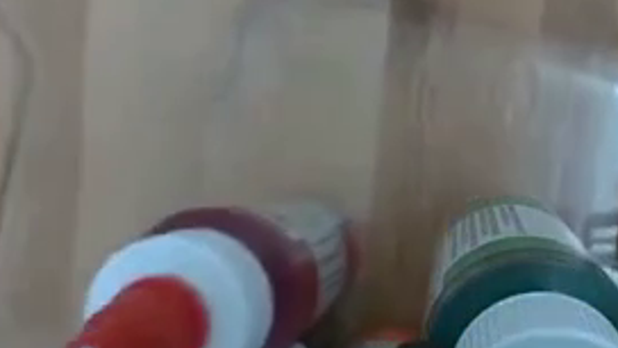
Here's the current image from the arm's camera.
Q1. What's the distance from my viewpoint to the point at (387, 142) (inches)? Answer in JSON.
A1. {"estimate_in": 8.5}

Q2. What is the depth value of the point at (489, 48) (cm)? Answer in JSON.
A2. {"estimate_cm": 21.1}

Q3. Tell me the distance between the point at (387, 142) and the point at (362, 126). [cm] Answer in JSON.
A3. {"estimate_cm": 0.9}

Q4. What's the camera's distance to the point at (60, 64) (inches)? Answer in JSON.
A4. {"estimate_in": 9.3}

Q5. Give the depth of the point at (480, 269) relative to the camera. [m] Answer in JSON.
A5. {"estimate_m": 0.110}

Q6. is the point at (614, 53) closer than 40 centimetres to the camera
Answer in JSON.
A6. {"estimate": true}

